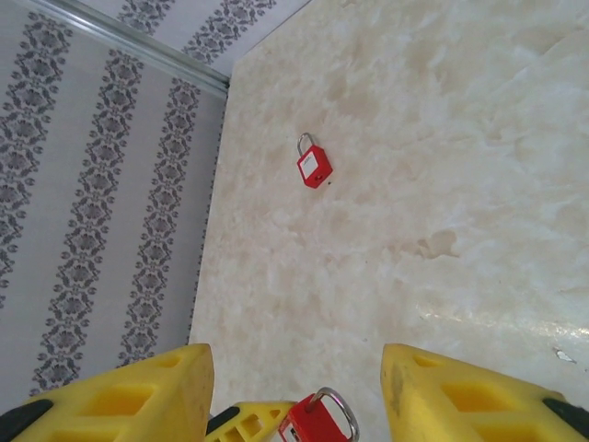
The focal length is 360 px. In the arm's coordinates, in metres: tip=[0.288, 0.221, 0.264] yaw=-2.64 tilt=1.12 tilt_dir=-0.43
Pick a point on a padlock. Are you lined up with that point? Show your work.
Padlock: at (316, 169)
Going straight down, the gripper lands at: (587, 357)
Offset right in the image ≈ -0.234 m
Offset up in the image ≈ 0.235 m
Image right, in the arm's axes = (cos(yaw), sin(yaw)) = (cos(-2.64), sin(-2.64)) = (-0.877, -0.481)
Image up, in the arm's axes = (-sin(yaw), cos(yaw)) = (0.481, -0.877)
Move = offset right × image right + offset up × image up = -0.234 × (-0.877, -0.481) + 0.235 × (0.481, -0.877) = (0.318, -0.094) m
Goal = tip + move = (0.288, 0.221) + (0.318, -0.094) = (0.606, 0.127) m
Length of the move = √(0.318² + (-0.094)²) = 0.332 m
Lined up (within 0.02 m)? 0.332 ≥ 0.02, so no
